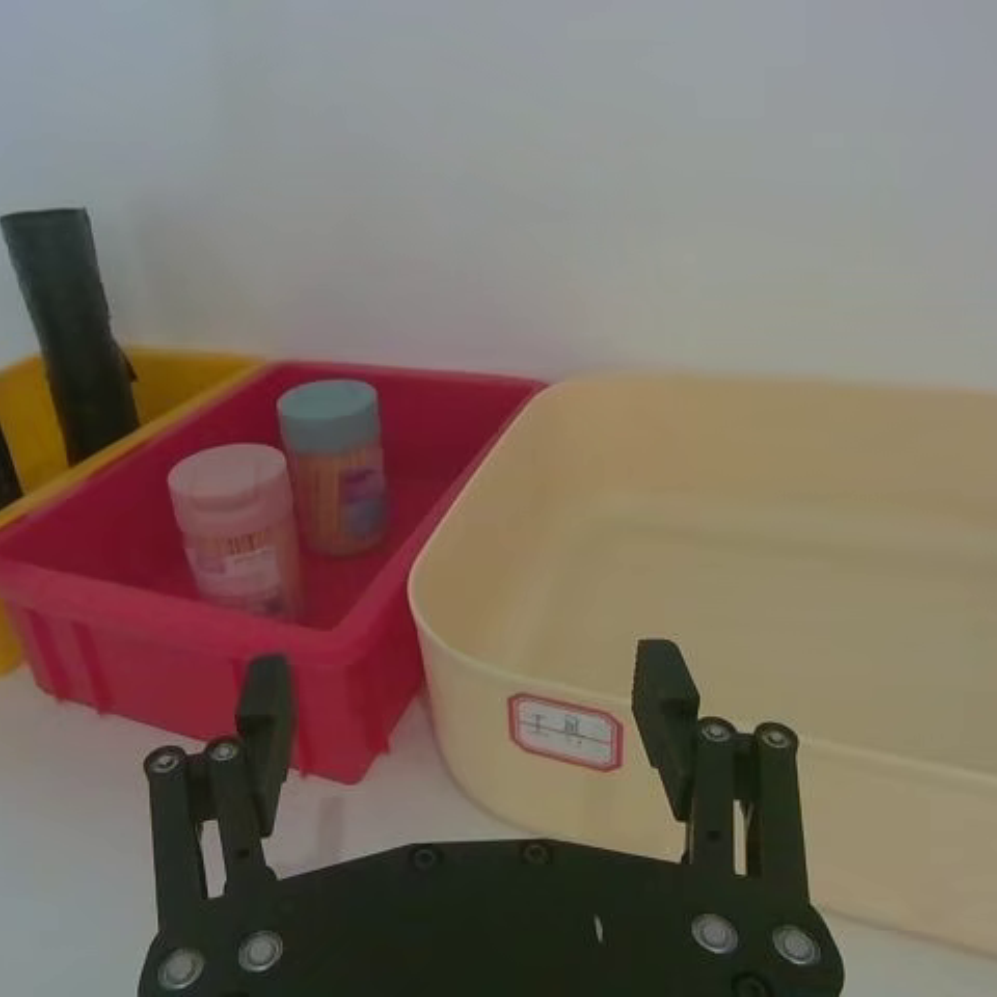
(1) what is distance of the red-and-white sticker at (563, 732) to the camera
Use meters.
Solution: 0.226 m
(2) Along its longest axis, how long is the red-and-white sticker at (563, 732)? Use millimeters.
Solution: 32 mm
